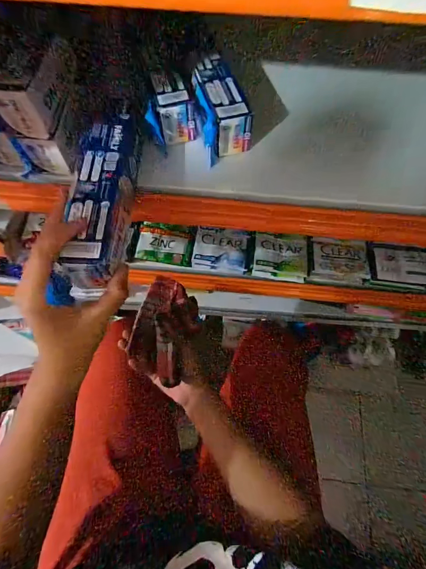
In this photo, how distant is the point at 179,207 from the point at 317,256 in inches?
9.15

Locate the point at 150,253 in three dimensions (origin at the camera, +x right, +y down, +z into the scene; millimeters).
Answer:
(-103, -50, 492)

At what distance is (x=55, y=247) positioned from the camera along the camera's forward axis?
22.8 cm

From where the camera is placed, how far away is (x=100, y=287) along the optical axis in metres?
0.24

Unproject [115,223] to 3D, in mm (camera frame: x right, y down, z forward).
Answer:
(-84, -52, 258)

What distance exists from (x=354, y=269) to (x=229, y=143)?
285 millimetres

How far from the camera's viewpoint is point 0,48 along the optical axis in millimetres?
236

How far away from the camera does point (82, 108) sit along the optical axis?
28.8cm

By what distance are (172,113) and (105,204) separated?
5.09 inches

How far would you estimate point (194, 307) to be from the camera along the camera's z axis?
0.49 m

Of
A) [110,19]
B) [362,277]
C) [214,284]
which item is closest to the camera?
[110,19]

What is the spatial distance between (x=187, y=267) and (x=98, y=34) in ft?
1.00

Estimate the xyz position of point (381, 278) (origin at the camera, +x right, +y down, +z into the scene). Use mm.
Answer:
(271, -10, 482)

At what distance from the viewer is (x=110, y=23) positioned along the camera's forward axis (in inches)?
10.85

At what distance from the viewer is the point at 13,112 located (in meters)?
0.26

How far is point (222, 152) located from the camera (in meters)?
0.33

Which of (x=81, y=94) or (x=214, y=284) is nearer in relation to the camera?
(x=81, y=94)

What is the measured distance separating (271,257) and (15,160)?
1.164 feet

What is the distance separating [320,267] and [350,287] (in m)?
0.06

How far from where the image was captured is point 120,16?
0.908ft

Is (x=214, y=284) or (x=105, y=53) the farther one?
(x=214, y=284)

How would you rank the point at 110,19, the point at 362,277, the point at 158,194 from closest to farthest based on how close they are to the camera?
the point at 110,19
the point at 158,194
the point at 362,277
